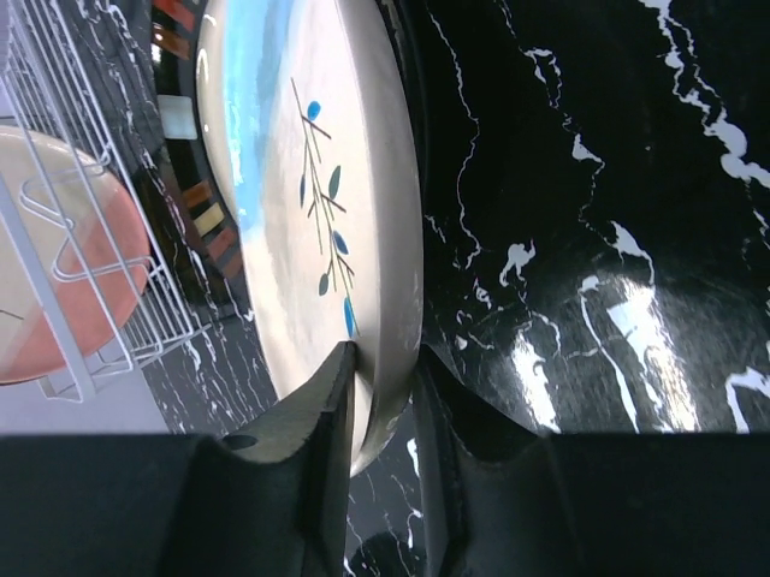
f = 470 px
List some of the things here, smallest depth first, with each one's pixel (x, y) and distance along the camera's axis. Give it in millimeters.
1. black plate: [175, 29], 265 mm
2. white wire dish rack: [28, 53], 523 mm

